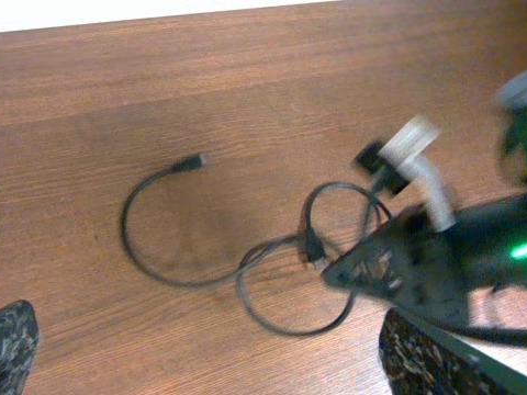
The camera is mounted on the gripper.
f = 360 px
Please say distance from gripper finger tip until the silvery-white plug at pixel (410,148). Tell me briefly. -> Approximately 8.5 inches.
